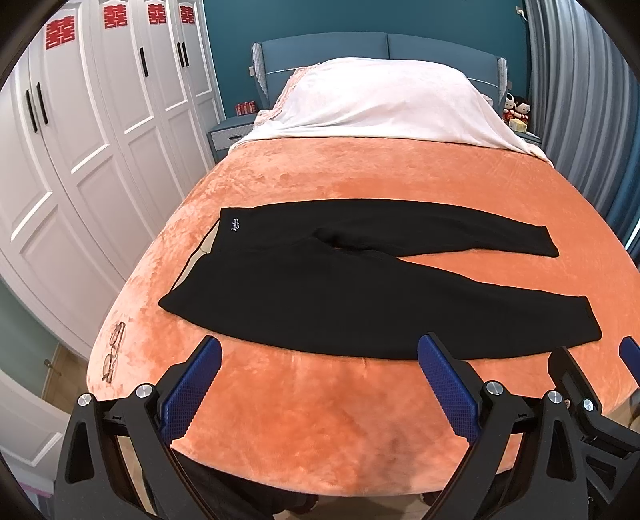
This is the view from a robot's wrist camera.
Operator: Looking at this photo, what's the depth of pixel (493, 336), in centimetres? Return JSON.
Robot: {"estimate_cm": 32.1}
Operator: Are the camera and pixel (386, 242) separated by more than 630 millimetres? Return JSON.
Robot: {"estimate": false}
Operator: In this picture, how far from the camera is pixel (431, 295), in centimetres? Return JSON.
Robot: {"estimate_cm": 38.6}
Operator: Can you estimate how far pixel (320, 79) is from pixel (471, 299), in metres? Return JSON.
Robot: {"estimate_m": 1.278}
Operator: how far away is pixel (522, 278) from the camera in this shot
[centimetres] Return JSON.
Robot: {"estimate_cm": 38.8}
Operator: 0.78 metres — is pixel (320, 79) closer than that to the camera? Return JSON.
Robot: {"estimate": false}
